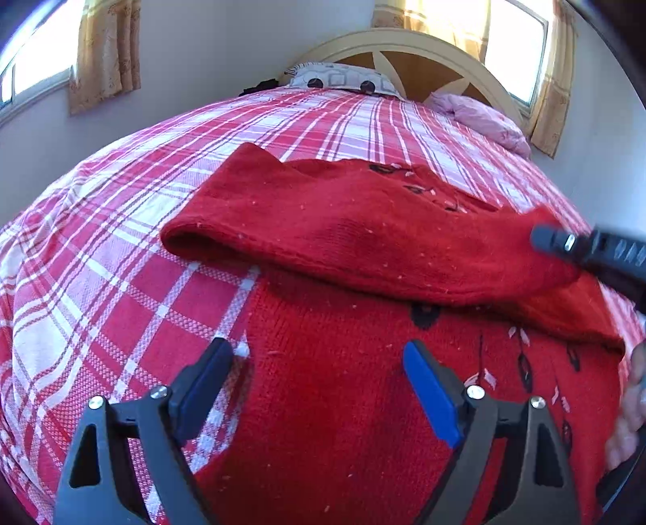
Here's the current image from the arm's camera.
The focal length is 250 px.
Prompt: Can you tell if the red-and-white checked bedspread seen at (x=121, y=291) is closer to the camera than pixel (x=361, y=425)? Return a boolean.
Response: False

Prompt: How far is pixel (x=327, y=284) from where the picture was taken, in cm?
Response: It's roughly 14.1 cm from the lens.

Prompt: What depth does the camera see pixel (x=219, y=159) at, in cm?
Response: 27.5 cm or so.

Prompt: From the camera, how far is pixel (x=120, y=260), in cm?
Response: The camera is 14.5 cm from pixel (x=120, y=260).

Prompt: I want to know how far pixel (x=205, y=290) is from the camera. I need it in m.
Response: Depth: 0.138 m.

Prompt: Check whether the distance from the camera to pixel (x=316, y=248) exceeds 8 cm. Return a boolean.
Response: True

